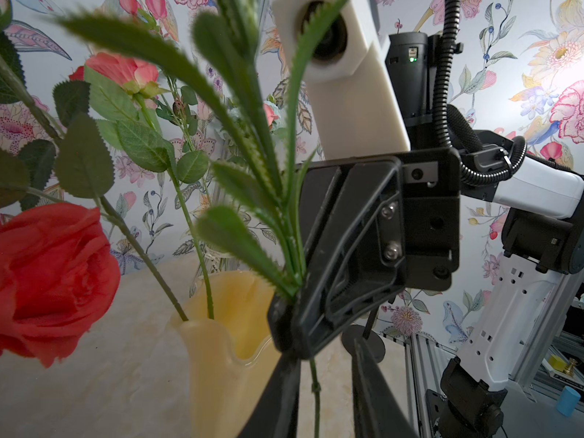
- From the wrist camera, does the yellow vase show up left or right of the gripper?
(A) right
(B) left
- B
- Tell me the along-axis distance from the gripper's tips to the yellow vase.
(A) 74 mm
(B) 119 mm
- A
